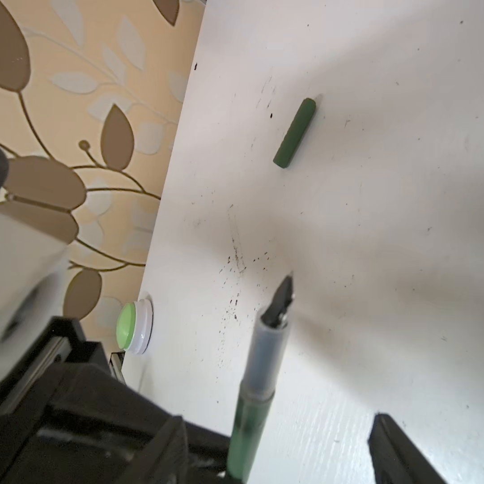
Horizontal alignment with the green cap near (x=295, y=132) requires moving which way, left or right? Right
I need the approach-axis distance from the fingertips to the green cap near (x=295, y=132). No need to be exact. 9 inches
